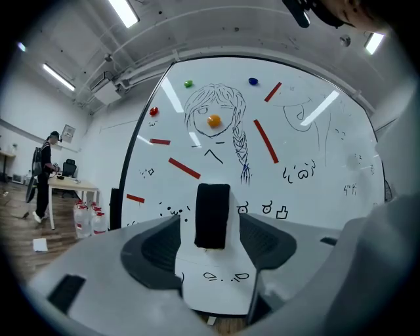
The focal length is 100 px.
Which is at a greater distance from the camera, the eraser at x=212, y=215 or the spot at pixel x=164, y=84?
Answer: The spot at pixel x=164, y=84
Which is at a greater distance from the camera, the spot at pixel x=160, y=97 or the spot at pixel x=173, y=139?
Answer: The spot at pixel x=160, y=97
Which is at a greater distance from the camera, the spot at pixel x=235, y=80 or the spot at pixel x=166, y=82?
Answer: The spot at pixel x=166, y=82
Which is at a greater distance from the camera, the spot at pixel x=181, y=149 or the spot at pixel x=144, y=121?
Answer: The spot at pixel x=144, y=121
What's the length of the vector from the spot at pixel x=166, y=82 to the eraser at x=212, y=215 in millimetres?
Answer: 440 mm
